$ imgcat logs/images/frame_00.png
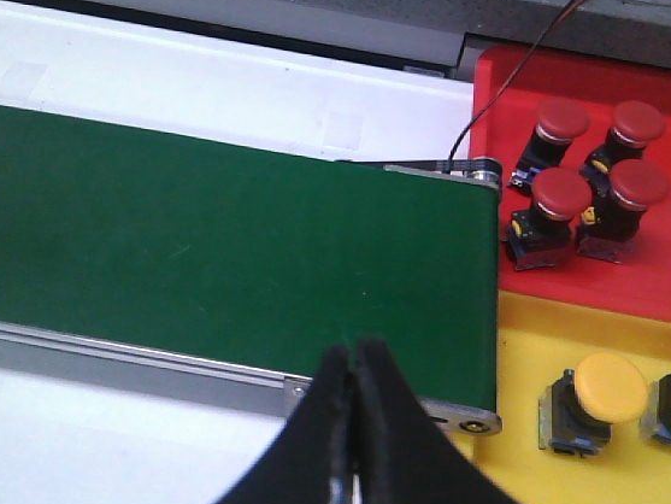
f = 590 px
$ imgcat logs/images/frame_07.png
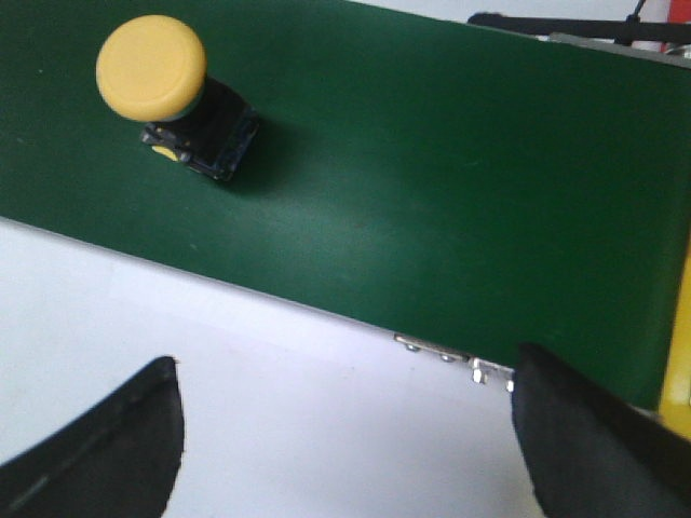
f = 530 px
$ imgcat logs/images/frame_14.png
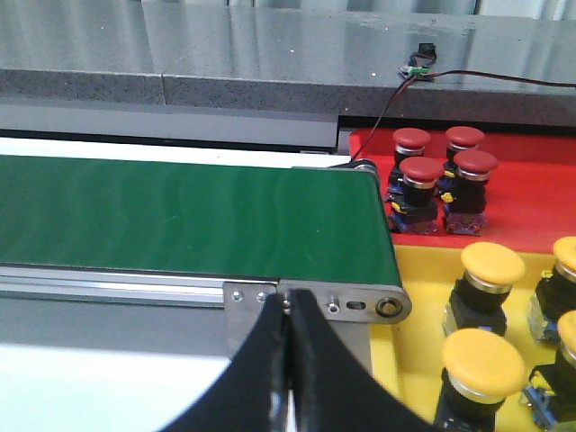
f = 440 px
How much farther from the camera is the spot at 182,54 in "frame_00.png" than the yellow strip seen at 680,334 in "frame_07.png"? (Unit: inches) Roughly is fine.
12 inches
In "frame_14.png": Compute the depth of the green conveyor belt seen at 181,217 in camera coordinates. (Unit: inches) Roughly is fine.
13 inches
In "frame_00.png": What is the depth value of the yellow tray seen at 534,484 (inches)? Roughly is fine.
14 inches
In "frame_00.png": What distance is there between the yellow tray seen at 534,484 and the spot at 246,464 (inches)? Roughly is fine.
7 inches
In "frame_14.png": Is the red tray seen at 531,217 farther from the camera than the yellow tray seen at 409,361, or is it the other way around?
the red tray
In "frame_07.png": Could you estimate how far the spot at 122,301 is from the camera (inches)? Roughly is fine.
13 inches
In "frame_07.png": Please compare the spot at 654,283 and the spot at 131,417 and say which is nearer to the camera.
the spot at 131,417
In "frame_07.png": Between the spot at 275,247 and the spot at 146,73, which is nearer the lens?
the spot at 146,73
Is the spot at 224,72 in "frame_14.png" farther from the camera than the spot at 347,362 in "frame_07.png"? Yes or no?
yes
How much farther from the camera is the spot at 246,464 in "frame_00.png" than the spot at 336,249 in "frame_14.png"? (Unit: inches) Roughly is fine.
2 inches
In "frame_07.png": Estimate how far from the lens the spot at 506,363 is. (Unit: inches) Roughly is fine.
9 inches
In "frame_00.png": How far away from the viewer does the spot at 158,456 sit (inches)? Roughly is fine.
14 inches
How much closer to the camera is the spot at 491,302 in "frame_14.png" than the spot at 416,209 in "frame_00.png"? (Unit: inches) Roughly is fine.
3 inches
